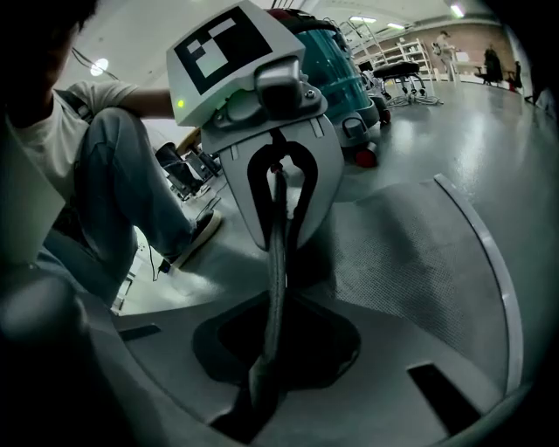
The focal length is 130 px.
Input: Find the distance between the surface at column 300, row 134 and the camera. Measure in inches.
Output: approximately 3.9 inches
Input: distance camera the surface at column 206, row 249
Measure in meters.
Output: approximately 0.395 meters
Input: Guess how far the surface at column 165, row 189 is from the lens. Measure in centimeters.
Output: approximately 30.9 centimeters
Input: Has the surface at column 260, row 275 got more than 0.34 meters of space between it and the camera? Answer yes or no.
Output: no
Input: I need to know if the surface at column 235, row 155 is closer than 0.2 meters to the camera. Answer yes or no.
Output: yes
